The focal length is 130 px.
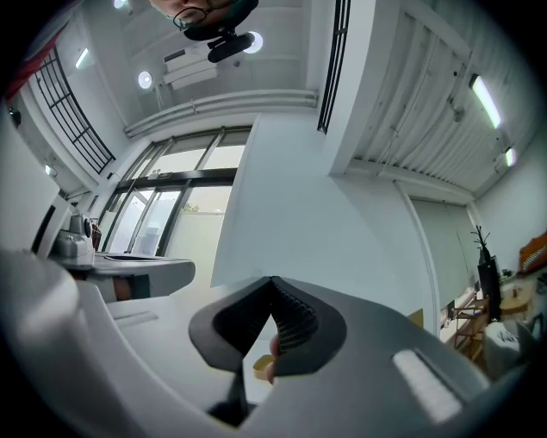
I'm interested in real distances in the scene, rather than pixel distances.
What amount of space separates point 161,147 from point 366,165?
457.8cm

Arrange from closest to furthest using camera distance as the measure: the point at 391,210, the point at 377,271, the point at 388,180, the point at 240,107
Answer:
the point at 377,271
the point at 391,210
the point at 388,180
the point at 240,107

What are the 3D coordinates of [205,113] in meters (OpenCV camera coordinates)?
(-1.638, -2.514, 2.362)

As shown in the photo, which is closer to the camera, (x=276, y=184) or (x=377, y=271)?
(x=377, y=271)

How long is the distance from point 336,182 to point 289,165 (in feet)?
1.946

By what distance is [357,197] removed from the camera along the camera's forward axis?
130.2 cm

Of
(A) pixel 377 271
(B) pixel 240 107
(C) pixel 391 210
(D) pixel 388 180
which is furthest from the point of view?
(B) pixel 240 107

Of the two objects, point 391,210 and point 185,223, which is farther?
point 185,223

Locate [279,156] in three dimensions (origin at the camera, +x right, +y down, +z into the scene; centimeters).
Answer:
(8.0, -82.8, 161.5)

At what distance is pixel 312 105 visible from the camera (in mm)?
2278

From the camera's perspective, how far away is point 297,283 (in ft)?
0.312

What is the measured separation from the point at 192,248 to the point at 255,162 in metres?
1.305

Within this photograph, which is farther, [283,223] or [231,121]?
[231,121]

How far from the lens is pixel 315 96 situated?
81.70 inches

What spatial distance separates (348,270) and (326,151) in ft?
4.491

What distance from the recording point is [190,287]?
1.158 meters

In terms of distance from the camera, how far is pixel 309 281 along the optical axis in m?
0.946

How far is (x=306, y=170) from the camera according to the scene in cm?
148.6

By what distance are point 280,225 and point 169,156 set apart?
312.2 centimetres

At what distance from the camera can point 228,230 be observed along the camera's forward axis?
3.731 ft

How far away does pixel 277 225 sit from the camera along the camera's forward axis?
1.166 meters

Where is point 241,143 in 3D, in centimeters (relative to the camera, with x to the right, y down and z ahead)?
(-67.2, -158.0, 244.9)

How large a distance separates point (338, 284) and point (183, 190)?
2.238 meters
